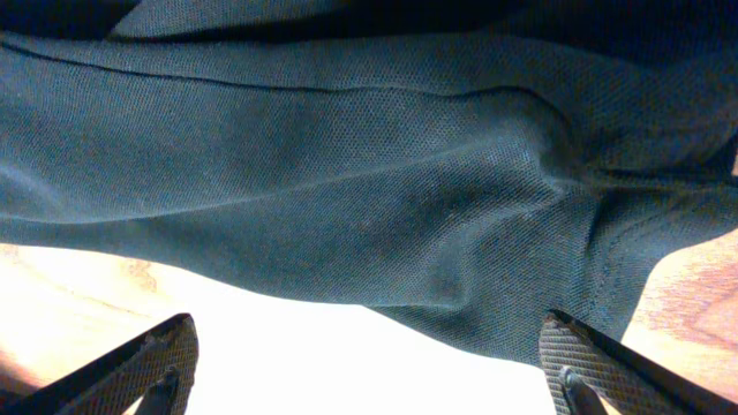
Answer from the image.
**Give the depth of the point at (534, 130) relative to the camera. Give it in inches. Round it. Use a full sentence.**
In this image, the depth of the point at (534, 130) is roughly 4 in.

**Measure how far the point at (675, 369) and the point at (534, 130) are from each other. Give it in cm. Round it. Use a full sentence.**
The actual distance between the point at (675, 369) and the point at (534, 130) is close to 11 cm.

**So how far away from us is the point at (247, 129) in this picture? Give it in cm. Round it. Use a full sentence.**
The point at (247, 129) has a depth from the camera of 12 cm.

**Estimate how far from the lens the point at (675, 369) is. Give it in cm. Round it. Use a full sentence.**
The point at (675, 369) has a depth from the camera of 14 cm.

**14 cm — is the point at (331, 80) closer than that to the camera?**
Yes.

